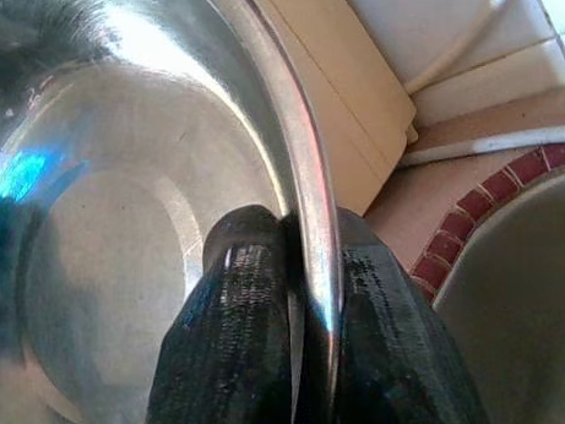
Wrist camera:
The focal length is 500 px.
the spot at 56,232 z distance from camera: 16 centimetres
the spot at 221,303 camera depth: 6 centimetres
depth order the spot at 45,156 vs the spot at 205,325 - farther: the spot at 45,156
